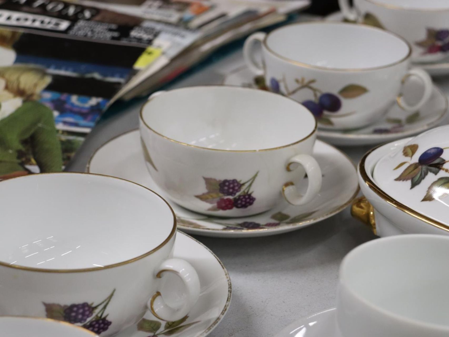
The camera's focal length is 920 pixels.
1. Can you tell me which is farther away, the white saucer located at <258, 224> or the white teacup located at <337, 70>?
white teacup
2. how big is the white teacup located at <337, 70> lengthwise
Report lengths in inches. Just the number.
5.5
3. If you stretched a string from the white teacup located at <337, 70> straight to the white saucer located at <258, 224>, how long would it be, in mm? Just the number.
147
